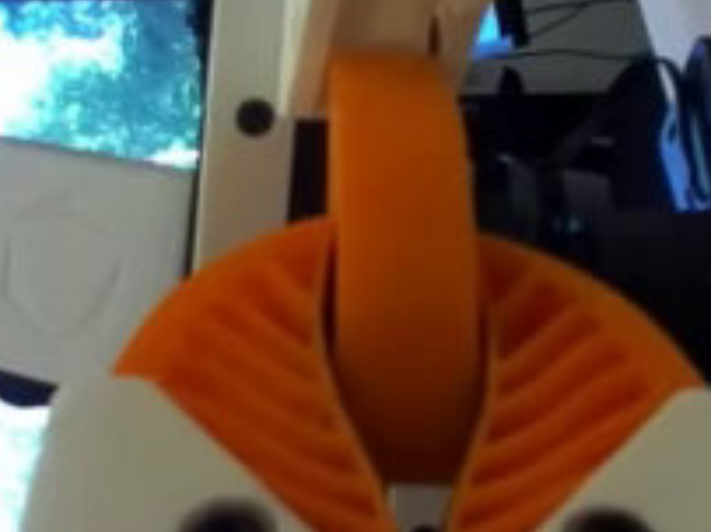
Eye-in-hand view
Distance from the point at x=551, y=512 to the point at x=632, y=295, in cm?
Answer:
It's about 31.6 cm.
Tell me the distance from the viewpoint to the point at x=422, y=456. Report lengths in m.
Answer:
Close to 0.146 m.
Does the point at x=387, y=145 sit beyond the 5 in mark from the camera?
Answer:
yes
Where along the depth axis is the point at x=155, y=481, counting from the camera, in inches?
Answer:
4.9 in.
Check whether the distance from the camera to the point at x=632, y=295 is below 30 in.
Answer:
yes
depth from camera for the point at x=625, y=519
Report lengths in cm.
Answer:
It's roughly 12.2 cm from the lens.
